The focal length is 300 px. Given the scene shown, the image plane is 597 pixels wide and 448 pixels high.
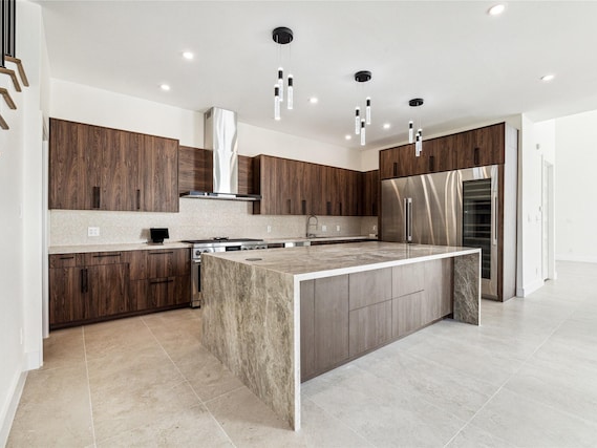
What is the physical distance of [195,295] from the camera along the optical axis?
13.1 ft

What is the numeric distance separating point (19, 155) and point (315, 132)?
4.35m

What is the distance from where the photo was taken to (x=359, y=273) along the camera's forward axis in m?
2.40

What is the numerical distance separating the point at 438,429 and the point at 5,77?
3.34 m

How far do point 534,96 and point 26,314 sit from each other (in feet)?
19.2

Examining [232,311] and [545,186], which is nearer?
[232,311]

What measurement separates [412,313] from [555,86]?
3.25 metres

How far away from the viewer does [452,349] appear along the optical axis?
2.72m

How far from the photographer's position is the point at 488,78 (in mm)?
3426

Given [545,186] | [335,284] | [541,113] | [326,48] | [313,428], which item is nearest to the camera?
[313,428]

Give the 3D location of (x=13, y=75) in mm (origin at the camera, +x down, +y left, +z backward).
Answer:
(-900, 1726, -1836)

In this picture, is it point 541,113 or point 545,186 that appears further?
point 545,186

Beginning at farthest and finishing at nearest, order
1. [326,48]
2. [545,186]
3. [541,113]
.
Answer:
[545,186] > [541,113] > [326,48]

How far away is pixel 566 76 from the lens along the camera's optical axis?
11.0ft

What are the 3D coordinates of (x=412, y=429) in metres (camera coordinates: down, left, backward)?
(1.14, -0.63, -1.68)

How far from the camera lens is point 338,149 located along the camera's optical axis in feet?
21.8

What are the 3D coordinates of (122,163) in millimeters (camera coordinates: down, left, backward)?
(-753, 2185, -3762)

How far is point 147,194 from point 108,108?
1.18 meters

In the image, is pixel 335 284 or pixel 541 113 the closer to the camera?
pixel 335 284

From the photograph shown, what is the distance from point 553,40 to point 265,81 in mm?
2779

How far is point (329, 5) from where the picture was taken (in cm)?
228

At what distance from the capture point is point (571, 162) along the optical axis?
8.09 meters

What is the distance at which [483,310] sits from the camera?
3927mm
